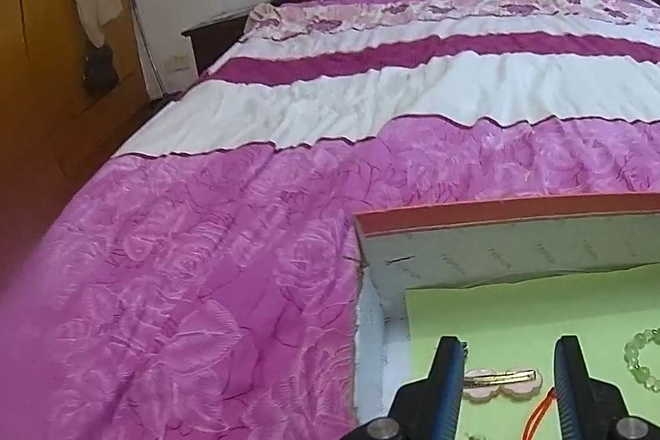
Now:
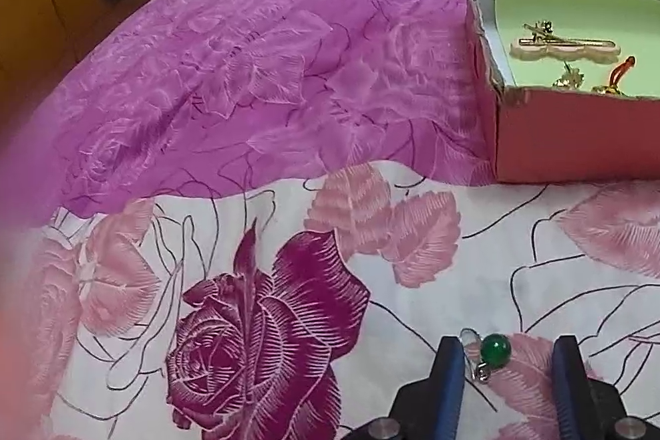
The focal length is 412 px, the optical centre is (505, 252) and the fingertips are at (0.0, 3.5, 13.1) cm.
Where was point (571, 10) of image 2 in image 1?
[494, 314]
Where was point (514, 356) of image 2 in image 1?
out of view
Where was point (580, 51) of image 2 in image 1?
[494, 393]
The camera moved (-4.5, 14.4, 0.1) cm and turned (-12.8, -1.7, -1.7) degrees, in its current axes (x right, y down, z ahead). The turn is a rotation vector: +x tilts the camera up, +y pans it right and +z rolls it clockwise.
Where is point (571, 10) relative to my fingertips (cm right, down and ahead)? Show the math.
Match in image 1: (494, 314)
Lens distortion: too large to triangulate
Depth by eye ~ 24.2 cm
Right of the camera ~ 4.5 cm
Down from the camera ~ -16.4 cm
Offset = (right, down, depth) - fingertips = (4.5, -16.4, 24.2) - (0.0, 3.5, 13.1) = (4.5, -19.9, 11.1) cm
Between the fingers? no
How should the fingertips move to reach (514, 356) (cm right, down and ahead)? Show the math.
Match in image 1: out of view, so can't triangulate
Depth by eye ~ 12.5 cm
Right of the camera = (x - centre x) * depth / focal length = (514 - 505) * 12.5 / 412 = 0.3 cm
Down from the camera = (y - centre y) * depth / focal length = (356 - 252) * 12.5 / 412 = 3.2 cm
Offset = (right, down, depth) - fingertips = (0.3, 3.2, 12.5) - (0.0, 3.5, 13.1) = (0.3, -0.3, -0.6) cm
Between the fingers? yes
